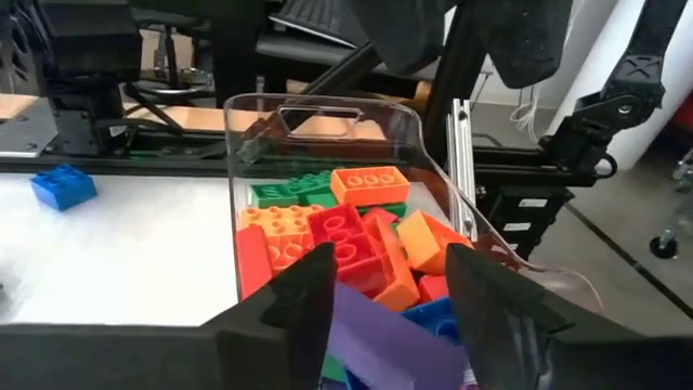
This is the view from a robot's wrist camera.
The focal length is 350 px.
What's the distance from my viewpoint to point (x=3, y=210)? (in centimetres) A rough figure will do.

28 centimetres

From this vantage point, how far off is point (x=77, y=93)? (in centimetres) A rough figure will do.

30 centimetres

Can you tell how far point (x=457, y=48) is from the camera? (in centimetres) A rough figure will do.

35 centimetres

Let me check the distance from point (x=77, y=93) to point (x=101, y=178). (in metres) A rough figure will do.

0.08 metres

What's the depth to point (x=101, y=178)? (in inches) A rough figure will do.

13 inches

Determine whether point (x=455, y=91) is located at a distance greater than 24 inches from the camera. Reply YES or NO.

NO

